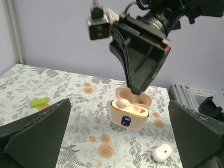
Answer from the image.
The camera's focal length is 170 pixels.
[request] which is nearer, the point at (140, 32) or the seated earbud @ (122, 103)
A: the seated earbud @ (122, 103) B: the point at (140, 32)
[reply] A
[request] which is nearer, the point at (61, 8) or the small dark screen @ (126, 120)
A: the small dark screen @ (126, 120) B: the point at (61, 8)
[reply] A
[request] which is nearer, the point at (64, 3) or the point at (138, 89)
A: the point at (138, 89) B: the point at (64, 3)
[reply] A
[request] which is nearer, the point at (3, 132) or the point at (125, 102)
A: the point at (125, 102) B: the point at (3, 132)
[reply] B
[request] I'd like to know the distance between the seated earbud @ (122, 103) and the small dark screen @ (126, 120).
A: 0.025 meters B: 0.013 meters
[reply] A
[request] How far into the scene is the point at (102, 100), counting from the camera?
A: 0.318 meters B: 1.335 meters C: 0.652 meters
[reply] C
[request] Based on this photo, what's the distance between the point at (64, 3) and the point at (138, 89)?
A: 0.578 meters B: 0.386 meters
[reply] A
